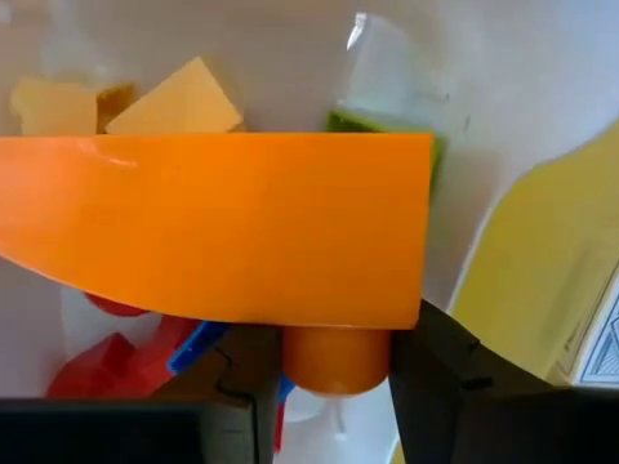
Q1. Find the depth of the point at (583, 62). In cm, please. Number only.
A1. 7.3

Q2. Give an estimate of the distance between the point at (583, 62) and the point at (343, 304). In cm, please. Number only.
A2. 5.9

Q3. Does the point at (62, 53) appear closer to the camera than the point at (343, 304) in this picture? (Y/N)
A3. N

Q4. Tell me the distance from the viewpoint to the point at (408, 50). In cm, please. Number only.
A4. 13.7

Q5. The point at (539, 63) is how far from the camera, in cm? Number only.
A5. 8.4

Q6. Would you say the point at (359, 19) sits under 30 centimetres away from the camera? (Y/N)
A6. Y

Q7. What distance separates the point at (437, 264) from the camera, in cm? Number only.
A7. 11.9

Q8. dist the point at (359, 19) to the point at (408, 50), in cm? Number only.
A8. 1.9

